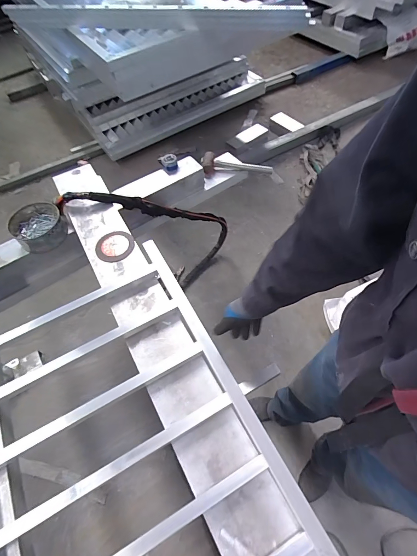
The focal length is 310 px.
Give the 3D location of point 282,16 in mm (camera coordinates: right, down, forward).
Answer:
(392, -1381, 1615)

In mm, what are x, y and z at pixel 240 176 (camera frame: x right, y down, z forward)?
(143, -453, 1363)

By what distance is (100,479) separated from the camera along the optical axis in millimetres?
581

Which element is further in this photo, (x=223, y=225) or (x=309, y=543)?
(x=223, y=225)

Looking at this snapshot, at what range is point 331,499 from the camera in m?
1.094

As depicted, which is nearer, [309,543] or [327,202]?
[327,202]

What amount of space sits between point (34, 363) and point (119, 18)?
2330mm

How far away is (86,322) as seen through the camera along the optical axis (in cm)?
154.0

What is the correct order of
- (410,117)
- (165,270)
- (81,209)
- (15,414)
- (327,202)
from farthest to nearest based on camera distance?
(15,414)
(81,209)
(165,270)
(327,202)
(410,117)

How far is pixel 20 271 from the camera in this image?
3.470 feet

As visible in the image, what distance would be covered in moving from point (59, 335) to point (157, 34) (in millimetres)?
1770

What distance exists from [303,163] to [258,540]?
2.117 m

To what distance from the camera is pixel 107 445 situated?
1267mm

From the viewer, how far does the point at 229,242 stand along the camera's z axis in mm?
1778

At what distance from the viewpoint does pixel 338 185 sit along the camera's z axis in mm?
401

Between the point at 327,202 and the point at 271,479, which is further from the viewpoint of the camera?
the point at 271,479

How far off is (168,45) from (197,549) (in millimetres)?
2479

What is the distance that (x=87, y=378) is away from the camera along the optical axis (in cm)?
133.8

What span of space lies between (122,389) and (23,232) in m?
0.683

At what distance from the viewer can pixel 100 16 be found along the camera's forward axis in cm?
219.4

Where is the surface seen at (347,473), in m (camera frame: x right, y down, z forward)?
(0.333, 0.467, 0.732)

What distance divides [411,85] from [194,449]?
0.664 m

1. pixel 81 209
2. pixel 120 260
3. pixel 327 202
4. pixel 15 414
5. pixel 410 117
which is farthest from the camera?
pixel 15 414
